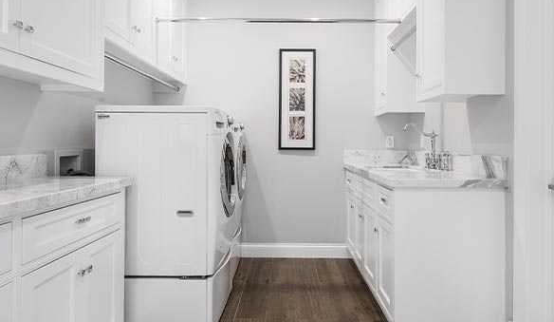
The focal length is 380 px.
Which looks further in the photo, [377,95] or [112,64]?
[377,95]

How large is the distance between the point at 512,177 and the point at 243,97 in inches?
98.9

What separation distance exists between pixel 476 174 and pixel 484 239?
0.41 metres

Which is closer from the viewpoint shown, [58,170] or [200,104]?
[58,170]

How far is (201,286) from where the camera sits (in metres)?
2.14

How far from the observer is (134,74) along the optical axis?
3269 mm

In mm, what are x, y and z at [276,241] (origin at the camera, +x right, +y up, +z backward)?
(-2, -798, -3779)

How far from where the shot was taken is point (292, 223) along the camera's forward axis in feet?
12.4

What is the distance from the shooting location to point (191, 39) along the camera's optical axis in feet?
12.3

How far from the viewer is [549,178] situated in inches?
65.9

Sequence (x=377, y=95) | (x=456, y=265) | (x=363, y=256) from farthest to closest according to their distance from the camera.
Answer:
(x=377, y=95)
(x=363, y=256)
(x=456, y=265)

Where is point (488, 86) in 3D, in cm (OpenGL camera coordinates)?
(110, 39, -194)

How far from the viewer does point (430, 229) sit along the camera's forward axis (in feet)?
6.50

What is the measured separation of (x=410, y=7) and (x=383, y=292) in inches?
74.1

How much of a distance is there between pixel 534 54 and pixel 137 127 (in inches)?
79.6

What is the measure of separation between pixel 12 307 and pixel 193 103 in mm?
2757

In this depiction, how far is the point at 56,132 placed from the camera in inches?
90.2

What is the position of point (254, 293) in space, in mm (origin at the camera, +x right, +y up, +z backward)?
(-161, -973, -2808)

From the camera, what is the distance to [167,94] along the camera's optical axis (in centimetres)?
380

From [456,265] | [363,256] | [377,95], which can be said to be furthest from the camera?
[377,95]

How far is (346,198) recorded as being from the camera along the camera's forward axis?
3658 millimetres

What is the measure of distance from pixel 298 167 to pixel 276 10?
157 cm

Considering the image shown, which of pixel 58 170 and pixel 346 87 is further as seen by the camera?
pixel 346 87
